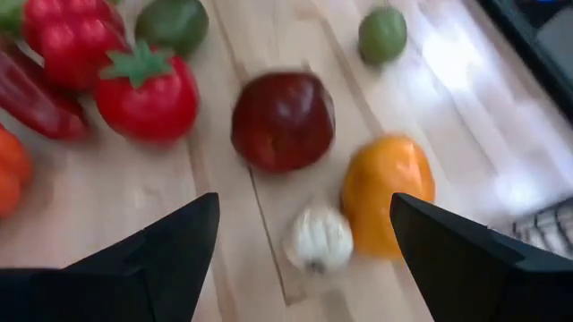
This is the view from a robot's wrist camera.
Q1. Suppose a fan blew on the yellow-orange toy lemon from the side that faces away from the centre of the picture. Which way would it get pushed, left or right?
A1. left

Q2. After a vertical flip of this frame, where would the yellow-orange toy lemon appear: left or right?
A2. right

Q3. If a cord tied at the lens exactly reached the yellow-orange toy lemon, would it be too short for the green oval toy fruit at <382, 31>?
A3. yes

